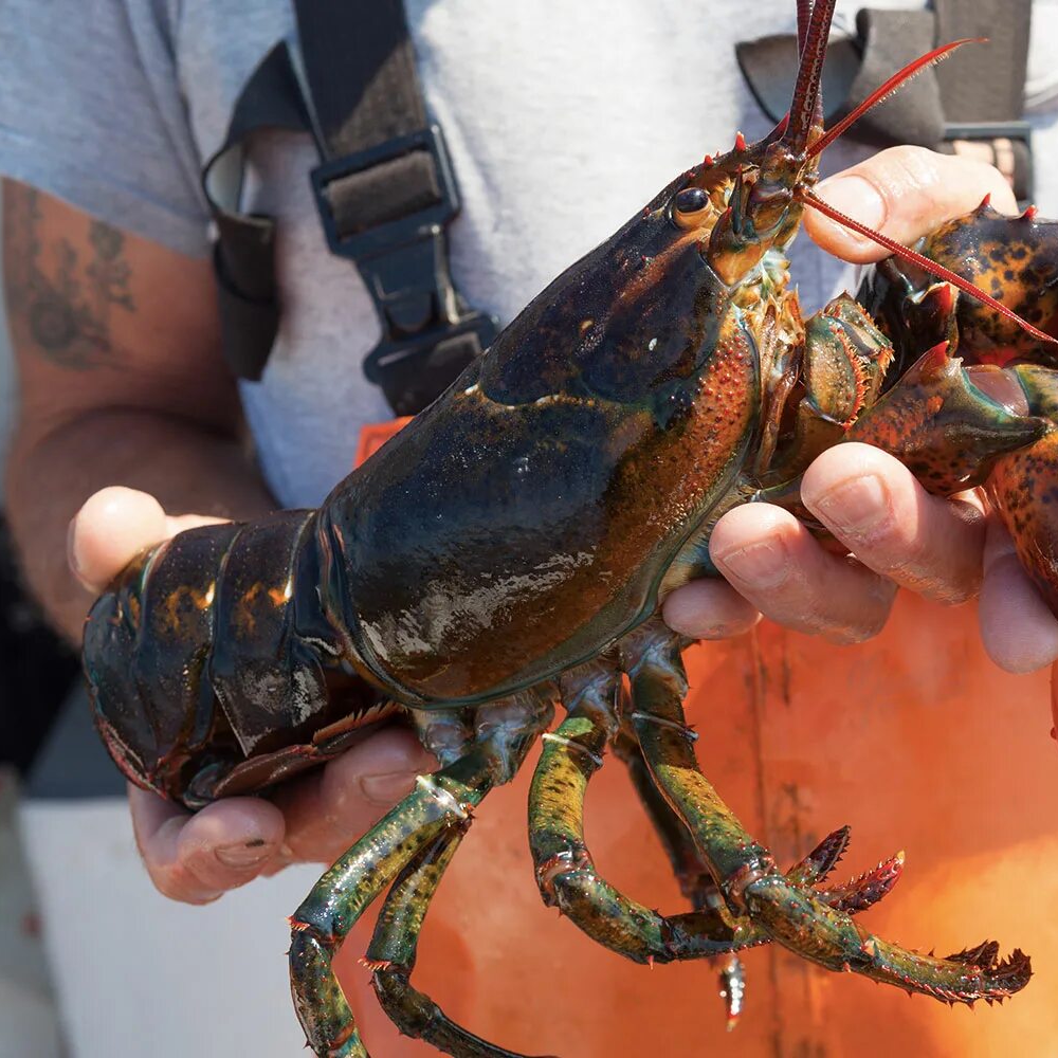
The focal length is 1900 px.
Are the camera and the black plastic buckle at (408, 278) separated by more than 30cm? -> Yes.
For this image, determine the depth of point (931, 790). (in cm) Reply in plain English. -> About 49.4cm.
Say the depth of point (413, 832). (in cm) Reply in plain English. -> Point (413, 832) sits about 47.8cm away.
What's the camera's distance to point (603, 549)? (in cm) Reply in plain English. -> Roughly 45.7cm from the viewpoint.
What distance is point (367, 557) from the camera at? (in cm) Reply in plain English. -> 48.1cm, roughly.
